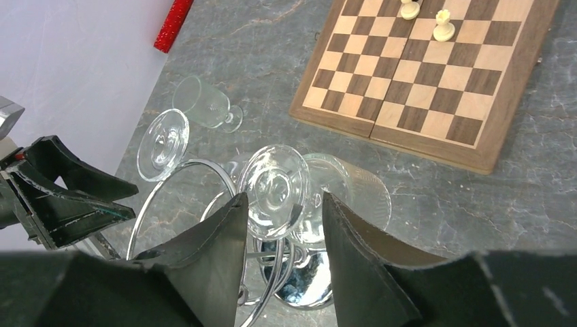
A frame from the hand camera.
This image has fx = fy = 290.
(1) From where this photo was taken, how far away is the spot at (193, 33)? Use centimeters. Number only.
Solution: 70.3
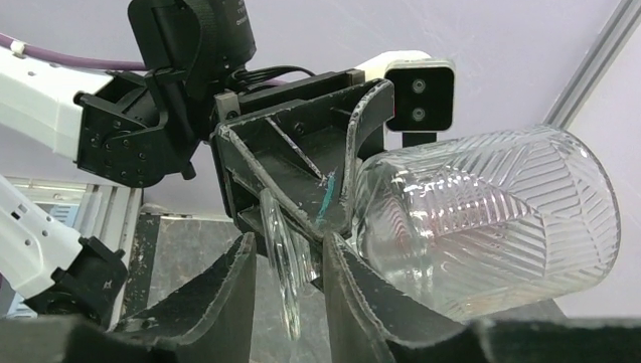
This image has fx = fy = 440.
(2) From where this photo was taken, how far away is the spot at (180, 165)? Use centimeters. Number only.
Solution: 29.4
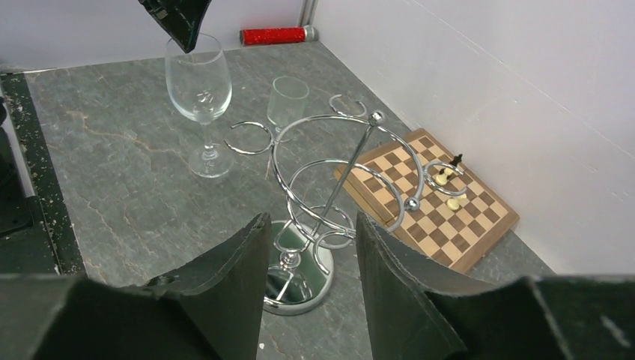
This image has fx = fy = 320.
(3) From where this photo was taken, how far away is the spot at (290, 21)? Use centimeters. Number only.
Solution: 95.2
